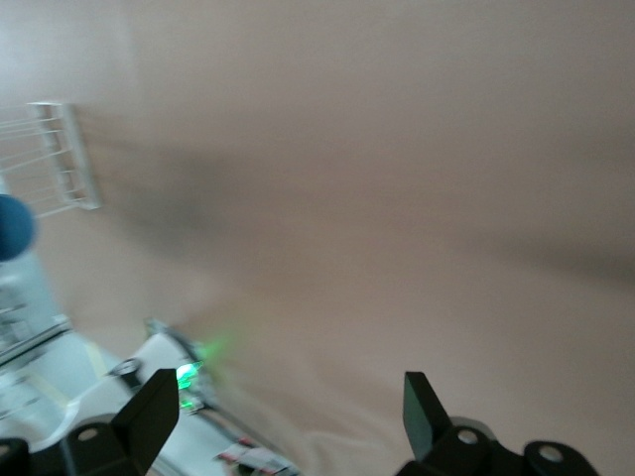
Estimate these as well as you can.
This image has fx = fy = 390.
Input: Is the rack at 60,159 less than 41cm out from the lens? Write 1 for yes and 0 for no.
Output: 0
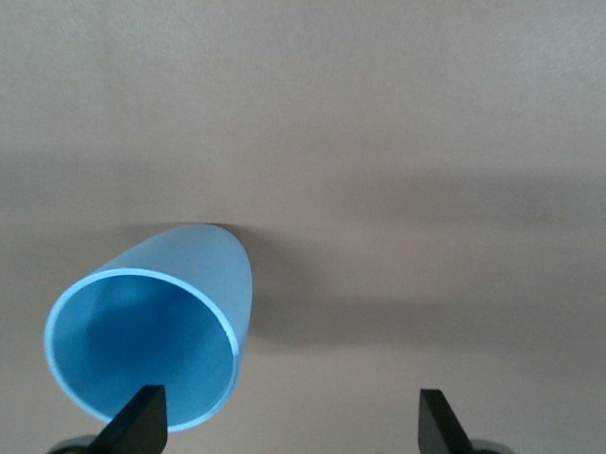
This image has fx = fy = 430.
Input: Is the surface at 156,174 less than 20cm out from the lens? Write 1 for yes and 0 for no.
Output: 0
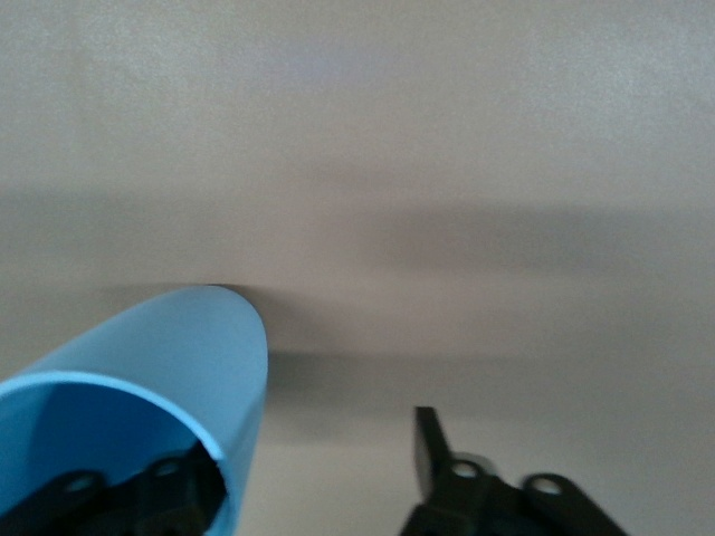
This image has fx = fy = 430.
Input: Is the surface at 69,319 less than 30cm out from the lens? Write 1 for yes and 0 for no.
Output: 1
